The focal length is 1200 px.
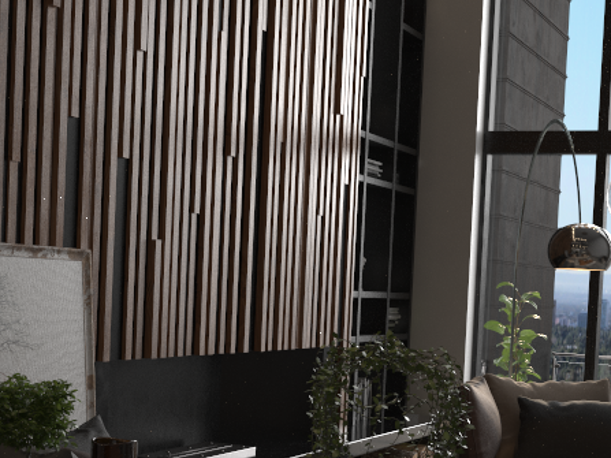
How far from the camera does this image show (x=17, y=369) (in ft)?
14.2

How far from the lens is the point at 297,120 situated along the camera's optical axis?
646 cm

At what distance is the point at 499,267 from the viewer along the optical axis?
28.3 feet

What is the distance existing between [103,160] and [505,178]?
14.3ft

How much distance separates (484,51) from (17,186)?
487 cm

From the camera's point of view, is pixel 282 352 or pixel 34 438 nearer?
pixel 34 438

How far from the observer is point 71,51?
15.5 feet

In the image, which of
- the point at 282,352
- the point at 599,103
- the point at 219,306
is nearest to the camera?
the point at 219,306

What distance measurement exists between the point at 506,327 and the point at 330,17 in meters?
2.88

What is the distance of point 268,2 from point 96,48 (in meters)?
1.54

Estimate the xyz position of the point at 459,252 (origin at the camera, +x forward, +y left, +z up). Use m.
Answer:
(8.47, -1.10, -0.17)

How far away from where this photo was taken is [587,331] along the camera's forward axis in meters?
8.21

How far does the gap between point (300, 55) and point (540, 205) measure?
109 inches

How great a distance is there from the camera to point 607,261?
18.3 feet

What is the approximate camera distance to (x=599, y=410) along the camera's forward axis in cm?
646

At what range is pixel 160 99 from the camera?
5267 mm

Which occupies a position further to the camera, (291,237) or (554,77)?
(554,77)

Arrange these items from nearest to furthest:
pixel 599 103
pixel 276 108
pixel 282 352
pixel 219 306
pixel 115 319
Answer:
pixel 115 319 < pixel 219 306 < pixel 276 108 < pixel 282 352 < pixel 599 103

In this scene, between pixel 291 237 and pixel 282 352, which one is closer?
pixel 291 237

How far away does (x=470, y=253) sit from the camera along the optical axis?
8.45 meters

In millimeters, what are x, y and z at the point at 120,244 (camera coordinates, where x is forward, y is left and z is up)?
(5036, 765, -67)

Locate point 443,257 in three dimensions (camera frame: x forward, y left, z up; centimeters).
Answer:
(853, -99, -21)

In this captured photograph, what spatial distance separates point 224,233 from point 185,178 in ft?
1.45
